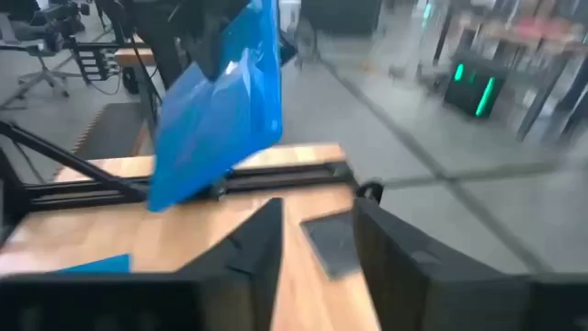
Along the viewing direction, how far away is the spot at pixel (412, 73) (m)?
4.25m
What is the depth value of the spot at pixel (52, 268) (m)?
0.52m
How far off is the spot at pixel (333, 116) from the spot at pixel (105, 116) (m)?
2.09m
